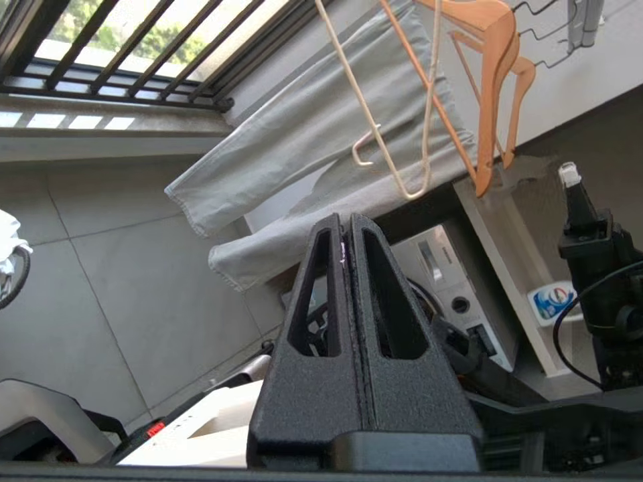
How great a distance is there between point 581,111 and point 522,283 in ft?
2.401

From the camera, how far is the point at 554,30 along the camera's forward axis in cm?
124.1

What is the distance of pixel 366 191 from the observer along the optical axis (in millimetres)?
999

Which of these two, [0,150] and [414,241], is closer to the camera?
[0,150]

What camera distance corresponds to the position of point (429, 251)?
1.693 m

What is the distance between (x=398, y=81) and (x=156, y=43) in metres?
0.769

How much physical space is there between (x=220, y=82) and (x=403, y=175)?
101.3cm

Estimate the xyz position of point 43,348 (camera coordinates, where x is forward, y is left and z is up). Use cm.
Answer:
(123.7, 82.2, -31.8)

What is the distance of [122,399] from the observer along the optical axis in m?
1.366

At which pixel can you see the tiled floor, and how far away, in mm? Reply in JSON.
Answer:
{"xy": [144, 281], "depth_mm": 1596}

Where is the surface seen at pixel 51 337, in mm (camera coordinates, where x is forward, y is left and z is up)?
(1267, 815, -293)

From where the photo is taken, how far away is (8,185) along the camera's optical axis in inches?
52.43

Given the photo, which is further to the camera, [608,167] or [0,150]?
[608,167]

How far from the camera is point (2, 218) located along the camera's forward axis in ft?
2.983

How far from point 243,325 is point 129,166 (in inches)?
32.44

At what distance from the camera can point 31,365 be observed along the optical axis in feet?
3.920

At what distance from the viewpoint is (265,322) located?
2.021 metres
